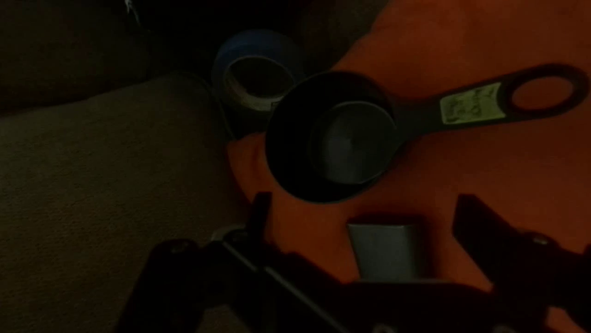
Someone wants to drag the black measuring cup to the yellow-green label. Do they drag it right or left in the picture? right
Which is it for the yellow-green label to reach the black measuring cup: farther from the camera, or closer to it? farther
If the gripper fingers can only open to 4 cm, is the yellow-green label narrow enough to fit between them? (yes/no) Yes
